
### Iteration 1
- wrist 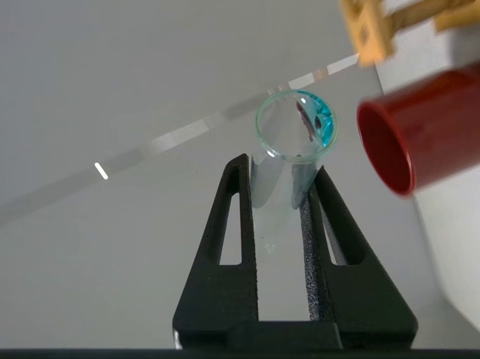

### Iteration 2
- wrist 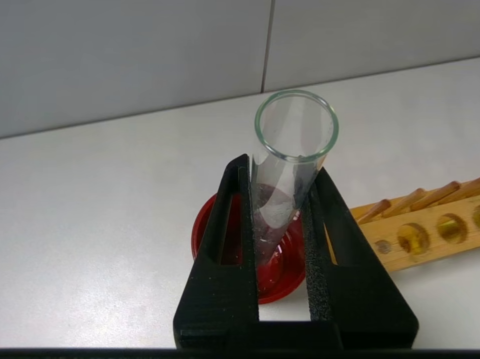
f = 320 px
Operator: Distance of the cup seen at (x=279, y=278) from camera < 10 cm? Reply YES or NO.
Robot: NO
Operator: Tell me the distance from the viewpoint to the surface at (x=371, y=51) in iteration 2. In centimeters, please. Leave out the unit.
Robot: 34.7
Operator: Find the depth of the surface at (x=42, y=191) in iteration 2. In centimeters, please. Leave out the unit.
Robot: 32.5
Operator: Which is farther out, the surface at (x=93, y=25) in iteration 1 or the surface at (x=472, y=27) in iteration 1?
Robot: surface at (x=93, y=25) in iteration 1
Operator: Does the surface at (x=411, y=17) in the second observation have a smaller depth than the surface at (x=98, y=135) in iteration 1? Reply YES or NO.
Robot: YES
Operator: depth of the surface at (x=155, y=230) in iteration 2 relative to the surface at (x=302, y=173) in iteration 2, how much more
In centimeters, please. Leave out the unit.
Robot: 21.7
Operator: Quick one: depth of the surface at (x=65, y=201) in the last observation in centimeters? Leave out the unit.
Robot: 32.1
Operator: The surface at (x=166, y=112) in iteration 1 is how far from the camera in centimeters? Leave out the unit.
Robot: 41.3
